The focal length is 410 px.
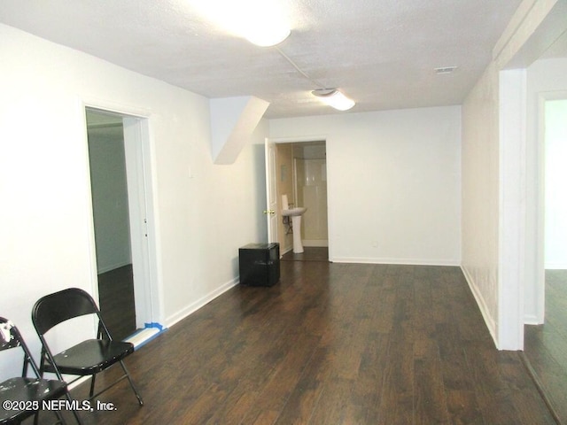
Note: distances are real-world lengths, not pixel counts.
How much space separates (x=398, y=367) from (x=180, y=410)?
63.4 inches

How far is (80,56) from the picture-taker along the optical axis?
10.2ft

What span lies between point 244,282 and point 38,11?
4.03 m

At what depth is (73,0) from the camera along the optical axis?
7.19 ft

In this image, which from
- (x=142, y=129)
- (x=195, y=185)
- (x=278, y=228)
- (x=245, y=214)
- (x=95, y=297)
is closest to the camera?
(x=95, y=297)

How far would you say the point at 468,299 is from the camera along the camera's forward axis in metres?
4.65

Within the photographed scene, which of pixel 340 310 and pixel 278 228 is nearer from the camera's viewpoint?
pixel 340 310

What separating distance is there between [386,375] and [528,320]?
1.82 meters

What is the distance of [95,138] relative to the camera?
6.71 m

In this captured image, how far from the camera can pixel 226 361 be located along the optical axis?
10.9 ft

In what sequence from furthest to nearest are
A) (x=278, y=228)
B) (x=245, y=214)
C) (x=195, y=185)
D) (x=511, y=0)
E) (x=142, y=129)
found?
(x=278, y=228), (x=245, y=214), (x=195, y=185), (x=142, y=129), (x=511, y=0)

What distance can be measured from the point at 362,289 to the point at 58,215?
144 inches

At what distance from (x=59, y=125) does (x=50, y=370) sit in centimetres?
163

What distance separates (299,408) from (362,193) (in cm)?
455

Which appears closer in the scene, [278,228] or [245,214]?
[245,214]

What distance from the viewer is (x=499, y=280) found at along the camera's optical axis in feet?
10.8

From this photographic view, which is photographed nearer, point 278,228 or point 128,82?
point 128,82

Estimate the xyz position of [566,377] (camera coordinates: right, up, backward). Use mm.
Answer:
(1990, -1162, -2910)

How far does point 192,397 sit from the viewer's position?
2777mm

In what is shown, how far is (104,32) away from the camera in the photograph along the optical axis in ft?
8.82

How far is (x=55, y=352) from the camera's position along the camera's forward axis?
9.54 feet

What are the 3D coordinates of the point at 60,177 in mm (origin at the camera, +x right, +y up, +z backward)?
(-1565, 246, -2906)

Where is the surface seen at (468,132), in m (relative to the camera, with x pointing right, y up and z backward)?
(2.43, 1.05, -5.43)
